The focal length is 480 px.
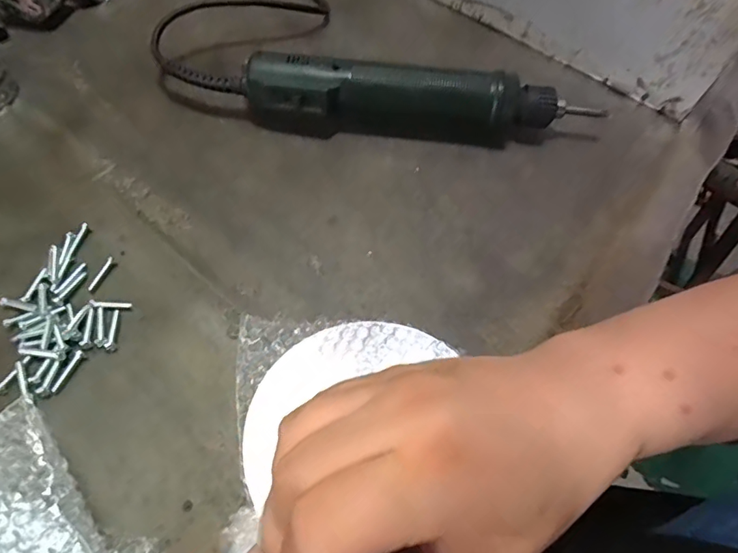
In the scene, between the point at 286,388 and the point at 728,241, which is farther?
the point at 728,241

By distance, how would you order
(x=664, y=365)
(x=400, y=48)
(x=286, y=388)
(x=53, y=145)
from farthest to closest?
(x=400, y=48), (x=53, y=145), (x=286, y=388), (x=664, y=365)

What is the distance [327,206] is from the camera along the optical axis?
31.1 cm

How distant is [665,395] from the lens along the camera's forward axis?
0.176 meters

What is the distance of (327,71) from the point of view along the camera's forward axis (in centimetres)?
32.3

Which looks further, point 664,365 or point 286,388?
point 286,388

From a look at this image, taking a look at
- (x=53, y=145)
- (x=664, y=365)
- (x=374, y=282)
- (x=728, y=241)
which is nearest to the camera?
(x=664, y=365)

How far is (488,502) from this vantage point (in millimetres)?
134

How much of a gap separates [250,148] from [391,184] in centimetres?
10.2

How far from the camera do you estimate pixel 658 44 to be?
0.357m

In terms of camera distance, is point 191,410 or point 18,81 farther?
point 18,81

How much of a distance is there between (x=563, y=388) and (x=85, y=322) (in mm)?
239

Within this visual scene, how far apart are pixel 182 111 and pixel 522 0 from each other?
289 mm

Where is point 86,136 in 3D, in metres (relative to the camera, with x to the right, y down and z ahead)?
(-0.196, -0.097, 0.332)

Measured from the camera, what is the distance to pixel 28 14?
387 mm

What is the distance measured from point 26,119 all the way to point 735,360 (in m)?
0.442

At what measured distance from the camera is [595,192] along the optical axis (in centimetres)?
33.5

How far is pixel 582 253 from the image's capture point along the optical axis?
30.7 centimetres

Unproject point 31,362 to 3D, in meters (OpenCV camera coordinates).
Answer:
(-0.171, 0.043, 0.243)

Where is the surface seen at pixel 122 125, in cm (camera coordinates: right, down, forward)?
(-17.6, -10.8, 34.1)

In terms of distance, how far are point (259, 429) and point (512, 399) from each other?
11.5cm

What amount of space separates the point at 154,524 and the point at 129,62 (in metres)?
0.333

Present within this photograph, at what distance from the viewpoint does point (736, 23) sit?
31.4cm
